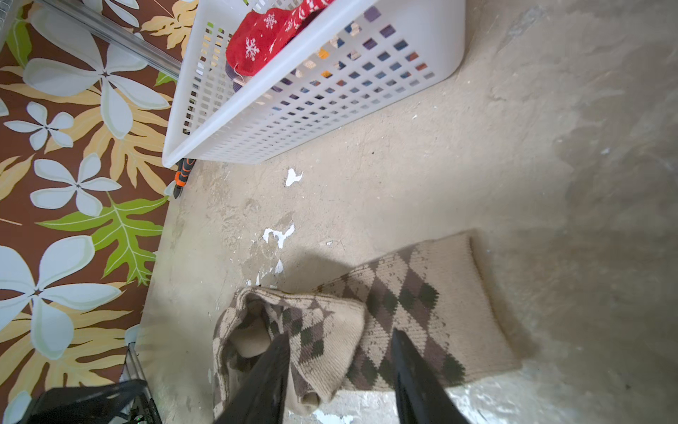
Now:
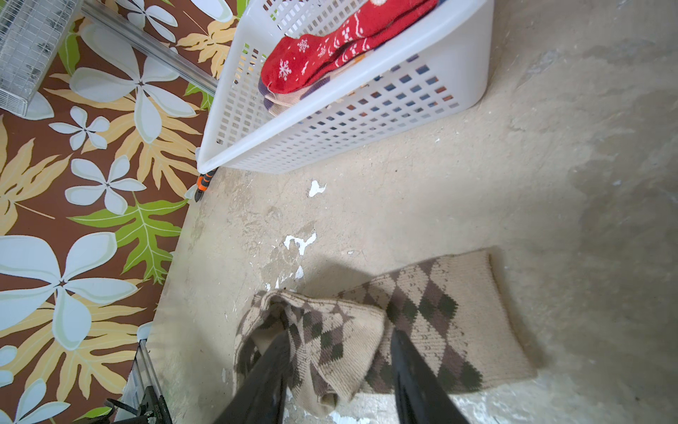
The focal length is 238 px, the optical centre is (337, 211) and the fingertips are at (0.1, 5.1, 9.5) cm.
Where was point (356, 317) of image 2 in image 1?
[336, 311]
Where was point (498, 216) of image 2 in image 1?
[479, 195]
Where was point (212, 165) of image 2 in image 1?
[176, 156]
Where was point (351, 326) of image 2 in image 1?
[331, 321]
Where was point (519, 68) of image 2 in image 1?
[499, 30]
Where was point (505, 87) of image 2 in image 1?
[484, 53]
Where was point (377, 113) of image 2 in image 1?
[345, 89]
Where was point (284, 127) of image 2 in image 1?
[241, 107]
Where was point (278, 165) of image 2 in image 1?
[251, 153]
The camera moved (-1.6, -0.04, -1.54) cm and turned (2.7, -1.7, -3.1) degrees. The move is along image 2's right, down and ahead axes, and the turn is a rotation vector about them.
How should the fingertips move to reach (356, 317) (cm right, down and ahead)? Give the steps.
Same point in image 1: (336, 311)
Lens distortion: small
With the camera's turn undone = (336, 311) rotated by (-2.7, 1.7, 3.1) degrees = (337, 324)
Shift in x = 337 − 356 = -19 px
Pixels from centre = 337 − 337 = 0 px
Depth = (focal length × move right − pixels from centre × move ahead) / shift = (238 × (-1.6) − 0 × (-1.54)) / (-19) = (-380.8 − 0) / (-19) = -380.8 / (-19) = 20.0 cm
Right of the camera ≈ 1.6 cm
Down from the camera ≈ 8.3 cm
From the fingertips = (right, down, depth) − fingertips = (1.6, 8.3, 20.0) − (0.1, 5.1, 9.5) = (1.5, 3.2, 10.5) cm
Is that point where the fingertips would close? no
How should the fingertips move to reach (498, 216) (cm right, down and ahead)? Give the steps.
Same point in image 1: (479, 195)
Lens distortion: small
With the camera's turn undone = (479, 195) rotated by (-2.7, 1.7, 3.1) degrees = (489, 214)
Shift in x = 489 − 498 = -9 px, too small to triangulate
Depth by eye ≈ 15.7 cm
Right of the camera = (x − centre x) × depth / focal length = (498 − 337) × 15.7 / 238 = 10.6 cm
Down from the camera = (y − centre y) × depth / focal length = (216 − 211) × 15.7 / 238 = 0.3 cm
From the fingertips = (right, down, depth) − fingertips = (10.6, 0.3, 15.7) − (0.1, 5.1, 9.5) = (10.5, -4.8, 6.2) cm
Is that point where the fingertips would close? no
